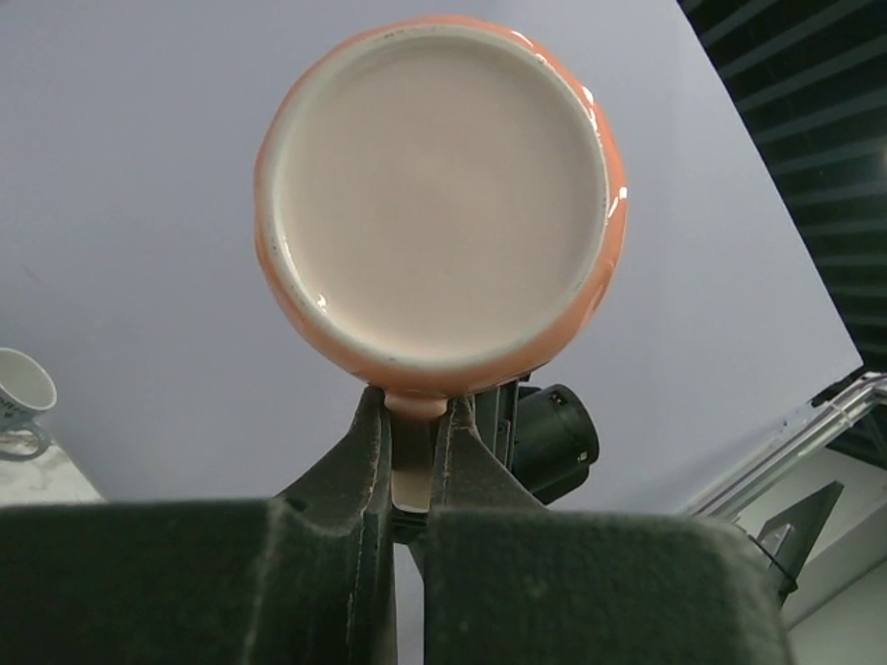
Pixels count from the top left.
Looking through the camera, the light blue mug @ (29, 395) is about 500 millimeters away.
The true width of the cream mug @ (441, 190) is 81 millimeters.
